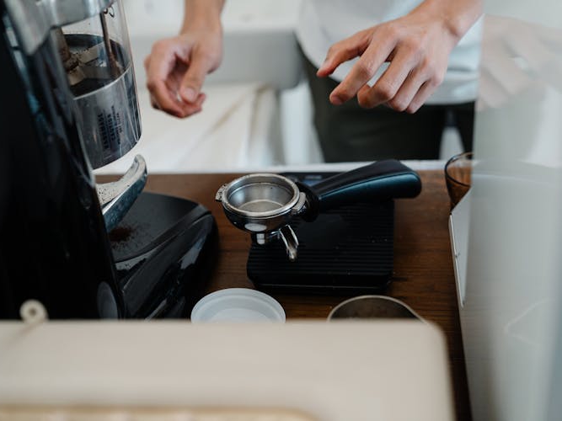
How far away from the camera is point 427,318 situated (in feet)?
1.84

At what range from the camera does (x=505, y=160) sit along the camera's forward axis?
0.38m

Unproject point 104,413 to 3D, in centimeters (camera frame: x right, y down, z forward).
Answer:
(-7, 8, 26)

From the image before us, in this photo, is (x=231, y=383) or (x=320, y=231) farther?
(x=320, y=231)

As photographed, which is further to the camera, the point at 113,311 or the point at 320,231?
the point at 320,231

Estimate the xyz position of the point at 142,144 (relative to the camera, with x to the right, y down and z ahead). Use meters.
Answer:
(-0.28, -0.13, 1.30)

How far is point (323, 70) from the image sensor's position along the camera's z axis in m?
0.69

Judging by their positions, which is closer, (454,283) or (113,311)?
(113,311)

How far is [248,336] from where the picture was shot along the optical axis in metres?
0.28

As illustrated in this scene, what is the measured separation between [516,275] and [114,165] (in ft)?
3.12

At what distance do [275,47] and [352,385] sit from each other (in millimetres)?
1486

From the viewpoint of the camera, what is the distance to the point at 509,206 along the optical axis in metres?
0.36

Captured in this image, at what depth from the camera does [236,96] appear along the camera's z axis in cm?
158

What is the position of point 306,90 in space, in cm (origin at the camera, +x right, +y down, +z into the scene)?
(8, -38, 206)

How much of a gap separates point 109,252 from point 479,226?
0.27m

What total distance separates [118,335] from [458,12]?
1.98 feet

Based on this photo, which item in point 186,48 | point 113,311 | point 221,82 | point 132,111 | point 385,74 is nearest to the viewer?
point 113,311

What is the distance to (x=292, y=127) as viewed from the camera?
2.00 m

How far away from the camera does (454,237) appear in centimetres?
64

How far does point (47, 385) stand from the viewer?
263mm

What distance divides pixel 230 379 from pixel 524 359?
0.16 meters

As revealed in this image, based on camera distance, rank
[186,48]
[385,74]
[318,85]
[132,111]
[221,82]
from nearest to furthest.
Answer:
[132,111] → [385,74] → [186,48] → [318,85] → [221,82]

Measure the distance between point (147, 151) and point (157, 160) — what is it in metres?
0.04
